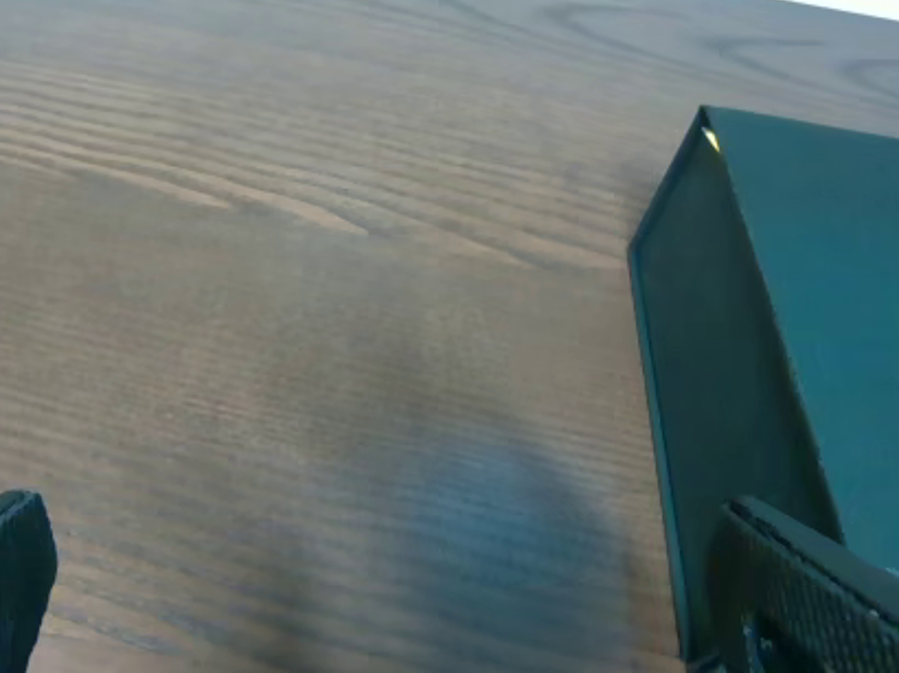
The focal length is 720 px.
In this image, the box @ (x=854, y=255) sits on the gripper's right.
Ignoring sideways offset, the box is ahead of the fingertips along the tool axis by 5.1 inches.
